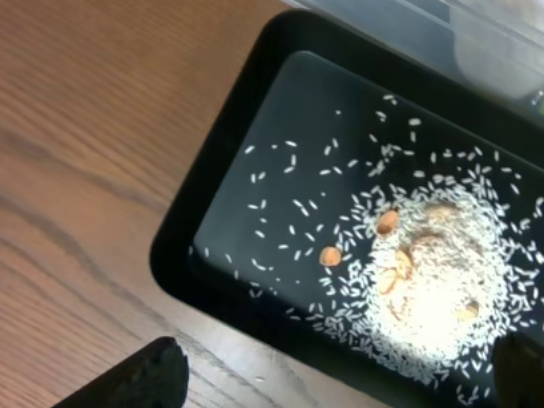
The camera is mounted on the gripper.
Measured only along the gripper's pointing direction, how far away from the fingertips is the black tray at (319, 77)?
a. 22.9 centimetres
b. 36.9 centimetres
a.

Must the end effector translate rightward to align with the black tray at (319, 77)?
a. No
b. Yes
a.

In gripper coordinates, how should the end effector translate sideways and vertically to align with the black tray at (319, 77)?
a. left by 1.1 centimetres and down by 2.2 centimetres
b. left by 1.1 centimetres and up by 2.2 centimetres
b.

